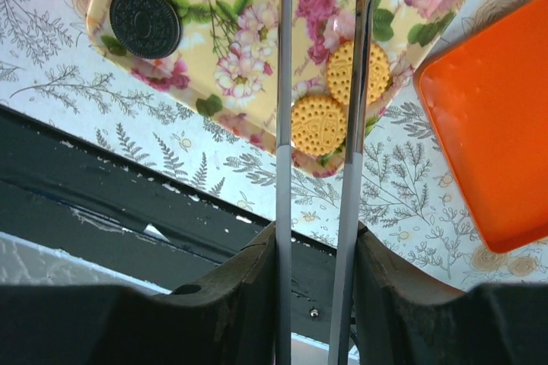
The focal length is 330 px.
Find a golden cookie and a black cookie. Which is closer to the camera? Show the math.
Golden cookie: at (319, 121), depth ≈ 25.9 cm
Black cookie: at (144, 19), depth ≈ 22.5 cm
Compare the depths: 22.5 < 25.9
Closer to the camera: black cookie
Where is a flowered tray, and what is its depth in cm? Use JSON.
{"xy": [218, 74], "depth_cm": 25.3}
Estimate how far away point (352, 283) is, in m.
0.119
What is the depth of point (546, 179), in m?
0.300
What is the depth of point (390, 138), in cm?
28.2
